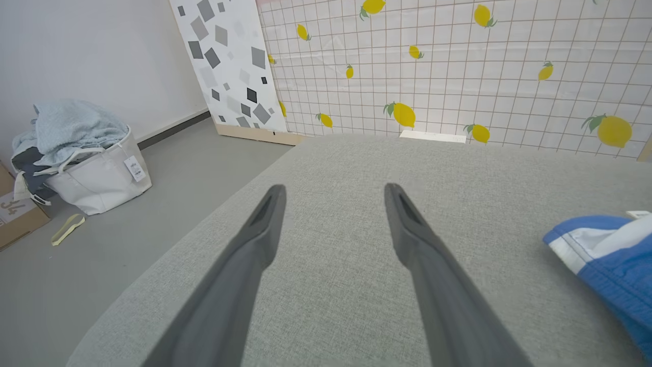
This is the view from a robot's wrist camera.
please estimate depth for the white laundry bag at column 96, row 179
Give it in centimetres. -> 107 centimetres
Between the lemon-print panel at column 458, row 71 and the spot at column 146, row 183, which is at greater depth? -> The spot at column 146, row 183
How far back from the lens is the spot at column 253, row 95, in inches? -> 49 inches
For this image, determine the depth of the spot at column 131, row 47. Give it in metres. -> 1.38 metres
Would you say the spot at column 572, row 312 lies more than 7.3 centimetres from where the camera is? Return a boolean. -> True
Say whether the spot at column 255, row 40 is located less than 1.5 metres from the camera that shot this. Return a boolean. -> True
